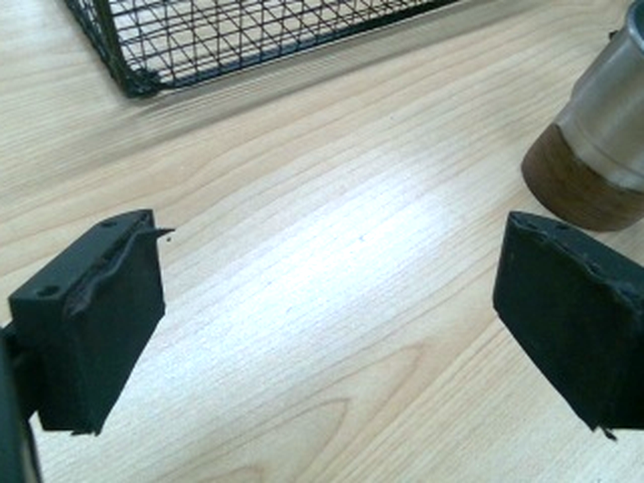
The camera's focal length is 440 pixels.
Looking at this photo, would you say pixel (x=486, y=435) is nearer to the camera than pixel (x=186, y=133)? yep
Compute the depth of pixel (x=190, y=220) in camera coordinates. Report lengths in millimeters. roughly 195 millimeters
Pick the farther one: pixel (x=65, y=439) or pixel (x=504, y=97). pixel (x=504, y=97)
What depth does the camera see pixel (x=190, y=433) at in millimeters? roughly 153 millimeters
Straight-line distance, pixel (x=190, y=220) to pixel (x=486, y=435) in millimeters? roughly 151 millimeters
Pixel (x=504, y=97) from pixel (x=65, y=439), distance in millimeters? roughly 287 millimeters
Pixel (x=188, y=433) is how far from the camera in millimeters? roughly 152 millimeters
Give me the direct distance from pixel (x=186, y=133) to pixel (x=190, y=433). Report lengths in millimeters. roughly 142 millimeters
